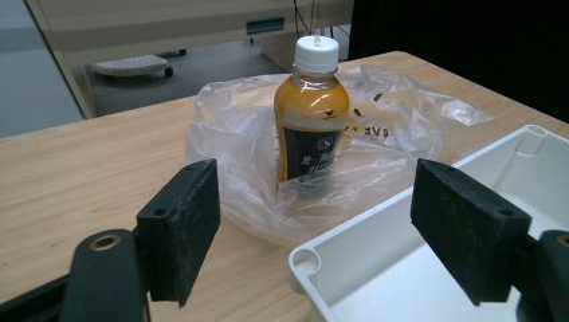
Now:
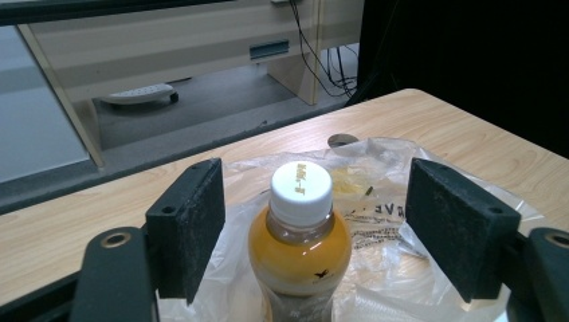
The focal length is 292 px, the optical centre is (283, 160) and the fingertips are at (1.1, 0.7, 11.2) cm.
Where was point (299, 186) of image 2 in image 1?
[317, 44]
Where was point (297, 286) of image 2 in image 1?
[311, 122]
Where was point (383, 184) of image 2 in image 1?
[371, 109]
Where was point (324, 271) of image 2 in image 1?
[331, 111]
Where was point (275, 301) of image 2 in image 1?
[291, 141]
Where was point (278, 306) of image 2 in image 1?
[293, 146]
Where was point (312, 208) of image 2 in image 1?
[325, 56]
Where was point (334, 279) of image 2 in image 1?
[338, 122]
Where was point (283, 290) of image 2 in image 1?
[300, 127]
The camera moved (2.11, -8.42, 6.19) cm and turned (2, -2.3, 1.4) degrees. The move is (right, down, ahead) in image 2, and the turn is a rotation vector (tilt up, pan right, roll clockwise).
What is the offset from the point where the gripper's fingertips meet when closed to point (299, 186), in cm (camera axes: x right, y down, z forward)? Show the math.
Match in image 1: (317, 44)
Lens distortion: small
Corrected for the turn = (317, 44) rotated by (-2, 2.3, -1.4) degrees = (326, 54)
Parallax in y = 54 − 186 = -132 px
Pixels from centre = 54 − 160 = -106 px
Depth = (focal length × move down − pixels from centre × move ahead) / parallax = (292 × (-8.42) − (-106) × 6.19) / (-132) = (-2458.64 − (-656.14)) / (-132) = -1802.5 / (-132) = 13.7 cm
Right of the camera = (x − centre x) × depth / focal length = (299 − 283) × 13.7 / 292 = 0.8 cm
Down from the camera = (y − centre y) × depth / focal length = (186 − 160) × 13.7 / 292 = 1.2 cm
Offset = (right, down, depth) − fingertips = (0.8, 1.2, 13.7) − (1.1, 0.7, 11.2) = (-0.3, 0.5, 2.5) cm
Between the fingers? no
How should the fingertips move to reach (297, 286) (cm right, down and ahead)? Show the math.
Match in image 1: (311, 122)
Lens distortion: small
Corrected for the turn = (311, 122) rotated by (-2, 2.3, -1.4) degrees = (322, 131)
Parallax in y = 131 − 286 = -155 px
Pixels from centre = 131 − 160 = -29 px
Depth = (focal length × move down − pixels from centre × move ahead) / parallax = (292 × (-8.42) − (-29) × 6.19) / (-155) = (-2458.64 − (-179.51)) / (-155) = -2279.13 / (-155) = 14.7 cm
Right of the camera = (x − centre x) × depth / focal length = (297 − 283) × 14.7 / 292 = 0.7 cm
Down from the camera = (y − centre y) × depth / focal length = (286 − 160) × 14.7 / 292 = 6.3 cm
Offset = (right, down, depth) − fingertips = (0.7, 6.3, 14.7) − (1.1, 0.7, 11.2) = (-0.4, 5.6, 3.5) cm
Between the fingers? no
